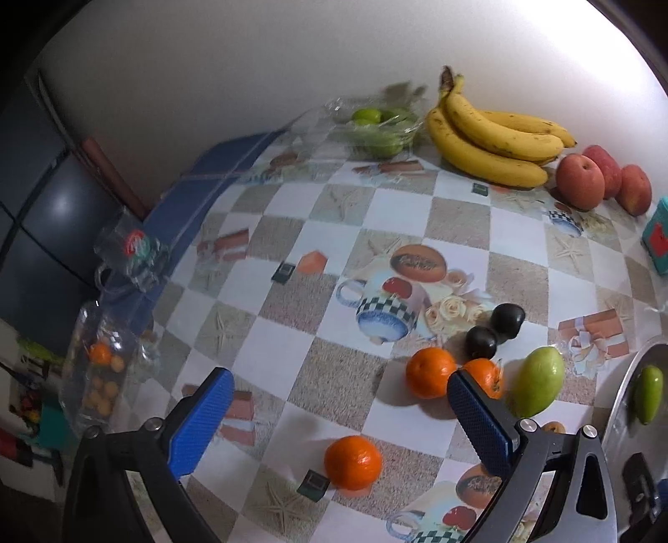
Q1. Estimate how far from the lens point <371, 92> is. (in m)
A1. 0.330 meters

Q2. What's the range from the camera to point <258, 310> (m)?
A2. 0.244 meters

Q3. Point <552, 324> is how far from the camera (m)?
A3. 0.163 meters

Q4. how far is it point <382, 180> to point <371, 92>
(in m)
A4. 0.206 meters

